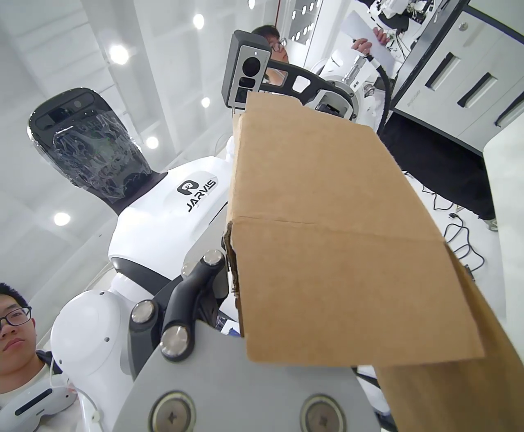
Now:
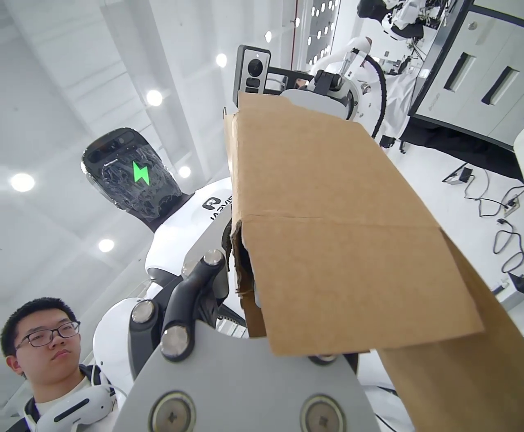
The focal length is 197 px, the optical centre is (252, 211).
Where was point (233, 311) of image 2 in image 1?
hidden
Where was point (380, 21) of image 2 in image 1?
[368, 6]
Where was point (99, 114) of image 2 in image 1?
[53, 69]
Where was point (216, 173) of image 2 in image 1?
[188, 146]
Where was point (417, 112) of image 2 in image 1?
[396, 106]
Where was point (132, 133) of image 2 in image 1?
[91, 95]
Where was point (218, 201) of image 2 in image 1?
[196, 185]
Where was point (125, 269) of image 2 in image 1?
[83, 245]
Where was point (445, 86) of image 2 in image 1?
[426, 84]
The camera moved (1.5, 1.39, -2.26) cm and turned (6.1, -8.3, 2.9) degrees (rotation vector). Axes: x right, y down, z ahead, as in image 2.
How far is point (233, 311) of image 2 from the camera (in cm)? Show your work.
In image 1: hidden, so can't triangulate
Depth: about 31.7 cm
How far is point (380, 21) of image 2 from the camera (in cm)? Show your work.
In image 1: (368, 6)
Lens distortion: too large to triangulate
Depth: about 140.3 cm
